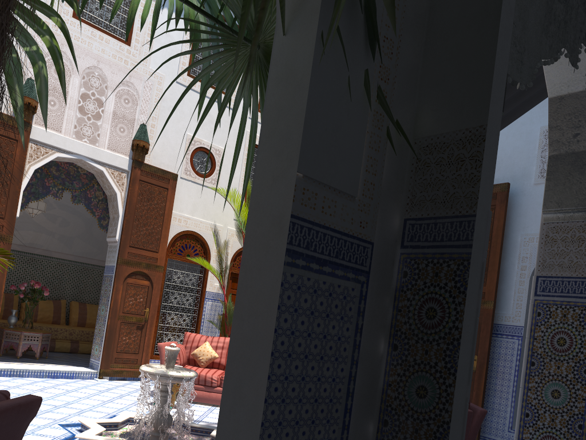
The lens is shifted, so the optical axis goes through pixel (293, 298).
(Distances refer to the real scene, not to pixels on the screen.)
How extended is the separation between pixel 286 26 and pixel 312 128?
0.24 m

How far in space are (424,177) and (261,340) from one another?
2.68 feet

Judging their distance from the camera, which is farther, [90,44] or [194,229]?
[194,229]

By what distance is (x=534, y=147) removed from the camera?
186 inches

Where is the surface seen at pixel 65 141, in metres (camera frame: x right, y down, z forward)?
(-2.38, -1.64, 5.24)

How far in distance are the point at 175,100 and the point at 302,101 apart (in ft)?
18.3

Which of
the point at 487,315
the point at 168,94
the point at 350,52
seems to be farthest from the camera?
the point at 168,94

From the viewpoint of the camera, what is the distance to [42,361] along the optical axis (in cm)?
583

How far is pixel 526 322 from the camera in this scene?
15.1 feet

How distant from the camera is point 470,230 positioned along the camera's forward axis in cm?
141

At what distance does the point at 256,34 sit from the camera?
2.85 feet

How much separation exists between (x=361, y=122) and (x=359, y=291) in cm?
47

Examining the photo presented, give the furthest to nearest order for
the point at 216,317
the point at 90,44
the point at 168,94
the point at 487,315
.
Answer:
1. the point at 216,317
2. the point at 168,94
3. the point at 90,44
4. the point at 487,315

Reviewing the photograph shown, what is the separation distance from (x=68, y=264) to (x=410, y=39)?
23.2 ft

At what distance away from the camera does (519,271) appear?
467cm

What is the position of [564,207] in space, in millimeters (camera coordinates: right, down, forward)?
(1212, -411, 2238)

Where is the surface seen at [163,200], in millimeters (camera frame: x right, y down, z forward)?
(-1548, -1175, 5986)

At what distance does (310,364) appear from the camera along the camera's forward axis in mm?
1331

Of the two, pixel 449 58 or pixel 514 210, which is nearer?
pixel 449 58

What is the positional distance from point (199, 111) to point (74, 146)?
3646mm

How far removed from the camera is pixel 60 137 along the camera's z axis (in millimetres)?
5205

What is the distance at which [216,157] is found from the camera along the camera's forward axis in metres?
6.53

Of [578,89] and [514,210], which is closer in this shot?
[578,89]
